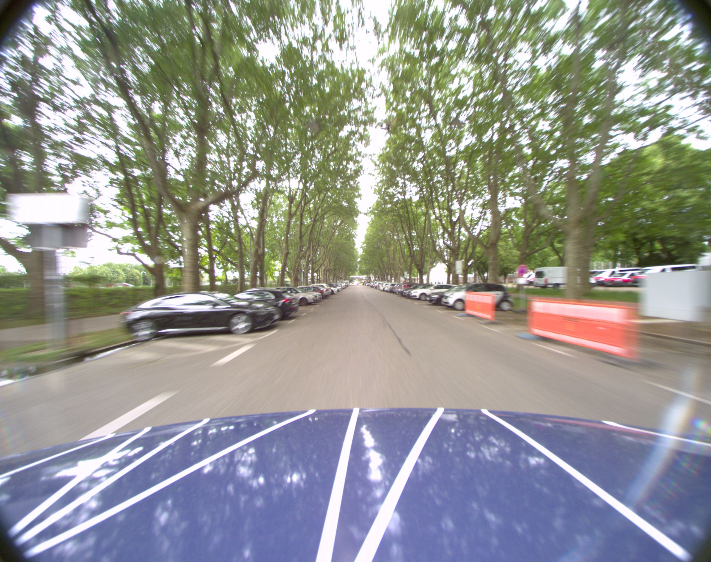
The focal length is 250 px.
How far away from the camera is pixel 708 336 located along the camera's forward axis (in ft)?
23.4

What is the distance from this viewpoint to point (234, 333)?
8.02m

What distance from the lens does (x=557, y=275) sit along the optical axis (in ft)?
89.5

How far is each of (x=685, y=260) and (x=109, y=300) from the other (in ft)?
185

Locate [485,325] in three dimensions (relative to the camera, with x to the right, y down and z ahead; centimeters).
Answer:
(465, 149, 901)

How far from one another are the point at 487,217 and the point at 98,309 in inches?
1864

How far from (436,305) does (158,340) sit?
1481 cm

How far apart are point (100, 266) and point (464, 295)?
2318 cm

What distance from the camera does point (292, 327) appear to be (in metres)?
9.67

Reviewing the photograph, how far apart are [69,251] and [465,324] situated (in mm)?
12783

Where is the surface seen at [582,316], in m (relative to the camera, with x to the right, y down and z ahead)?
(4.72, 0.69, 5.22)

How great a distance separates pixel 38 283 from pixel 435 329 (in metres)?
18.0

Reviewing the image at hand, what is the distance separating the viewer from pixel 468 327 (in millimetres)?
8978

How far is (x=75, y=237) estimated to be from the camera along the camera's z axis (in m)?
7.02

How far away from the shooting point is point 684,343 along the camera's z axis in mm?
6769

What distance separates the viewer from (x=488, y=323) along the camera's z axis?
9598 mm

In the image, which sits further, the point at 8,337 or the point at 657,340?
the point at 8,337

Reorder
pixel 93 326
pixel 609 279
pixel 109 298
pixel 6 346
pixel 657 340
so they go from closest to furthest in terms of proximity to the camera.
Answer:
pixel 657 340 → pixel 6 346 → pixel 93 326 → pixel 109 298 → pixel 609 279

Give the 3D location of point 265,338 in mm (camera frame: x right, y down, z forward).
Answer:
(-2900, 1740, 7958)

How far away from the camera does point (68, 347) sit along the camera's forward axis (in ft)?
24.7

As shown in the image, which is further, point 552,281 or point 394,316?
point 552,281

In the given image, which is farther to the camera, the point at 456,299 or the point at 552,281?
the point at 552,281

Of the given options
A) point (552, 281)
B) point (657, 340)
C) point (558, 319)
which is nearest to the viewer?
point (558, 319)
